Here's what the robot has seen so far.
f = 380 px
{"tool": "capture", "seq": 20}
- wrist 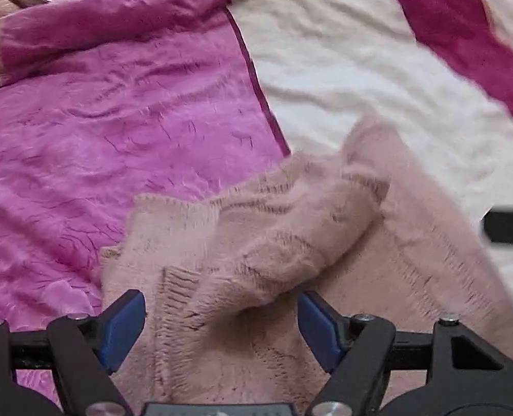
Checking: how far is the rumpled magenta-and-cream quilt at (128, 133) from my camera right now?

Roughly 38.1cm.

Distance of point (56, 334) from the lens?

Roughly 8.2cm.

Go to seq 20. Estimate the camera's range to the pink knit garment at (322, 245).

Roughly 17.3cm.

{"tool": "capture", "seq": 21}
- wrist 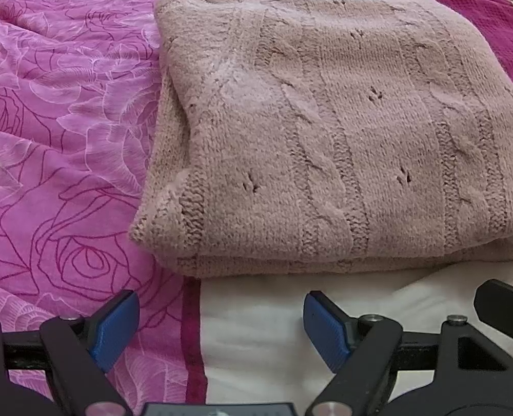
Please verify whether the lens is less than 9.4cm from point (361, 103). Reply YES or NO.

NO.

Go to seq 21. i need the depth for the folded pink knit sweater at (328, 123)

Roughly 17.9cm.

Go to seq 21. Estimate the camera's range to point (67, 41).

Roughly 27.6cm.

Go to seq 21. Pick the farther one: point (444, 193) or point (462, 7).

Point (462, 7).

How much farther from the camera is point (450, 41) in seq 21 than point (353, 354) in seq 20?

10.8cm.

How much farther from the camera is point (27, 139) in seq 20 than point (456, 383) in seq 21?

32.4cm.

